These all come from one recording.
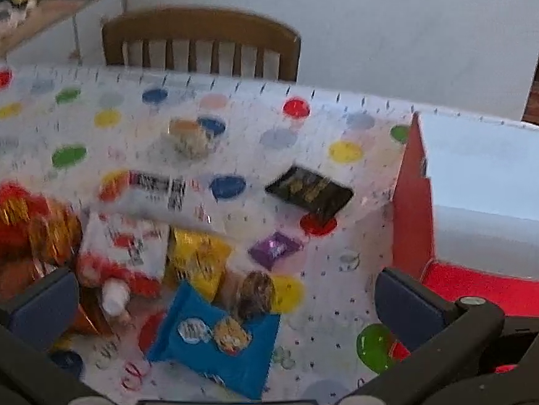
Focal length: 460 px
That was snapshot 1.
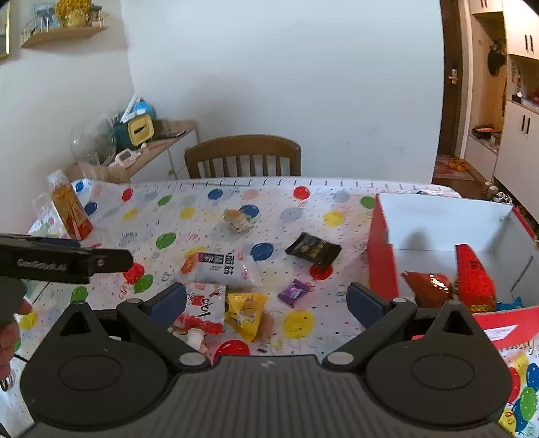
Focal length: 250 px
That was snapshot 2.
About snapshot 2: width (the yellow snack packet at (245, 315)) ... 4.8 cm
